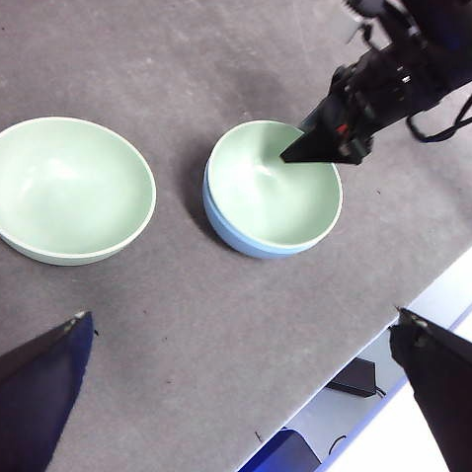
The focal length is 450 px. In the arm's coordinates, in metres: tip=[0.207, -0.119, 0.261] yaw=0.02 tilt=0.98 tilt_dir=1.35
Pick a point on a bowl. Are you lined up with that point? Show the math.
Bowl: pixel (65, 191)
Spot straight below the gripper: (132, 450)
Gap right in the picture ~ -0.090 m
Gap up in the picture ~ 0.208 m
Picture right, in the arm's axes = (cos(yaw), sin(yaw)) = (cos(0.02), sin(0.02)) = (1.000, 0.020)
Picture up, in the arm's axes = (-sin(yaw), cos(yaw)) = (-0.020, 1.000)
Move = gap right * picture right + gap up * picture up = -0.090 * (1.000, 0.020) + 0.208 * (-0.020, 1.000) = (-0.094, 0.206) m
New position = tip + move = (0.207, -0.119) + (-0.094, 0.206) = (0.113, 0.087) m
Length of the move = sqrt((-0.094)**2 + 0.206**2) = 0.226 m
Lined up (within 0.02 m)? 0.226 >= 0.02, so no
